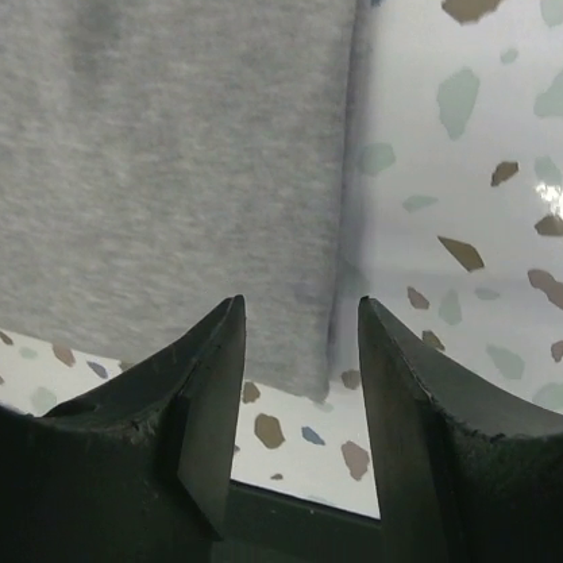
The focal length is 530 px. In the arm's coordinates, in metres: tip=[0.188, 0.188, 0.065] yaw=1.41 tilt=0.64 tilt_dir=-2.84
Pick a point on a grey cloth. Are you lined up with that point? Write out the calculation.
Grey cloth: at (110, 91)
Spot straight below the gripper: (339, 263)
Gap right in the image ≈ -0.087 m
Gap up in the image ≈ 0.058 m
Image right, in the arm's axes = (cos(yaw), sin(yaw)) = (cos(1.41), sin(1.41)) = (0.160, 0.987)
Image up, in the arm's axes = (-sin(yaw), cos(yaw)) = (-0.987, 0.160)
Move = gap right * image right + gap up * image up = -0.087 * (0.160, 0.987) + 0.058 * (-0.987, 0.160) = (-0.071, -0.077) m
Target = tip + move = (0.188, 0.188) + (-0.071, -0.077) = (0.117, 0.111) m
Distance to move = sqrt((-0.071)^2 + (-0.077)^2) = 0.105 m
Lined up (within 0.02 m)? 0.105 >= 0.02, so no
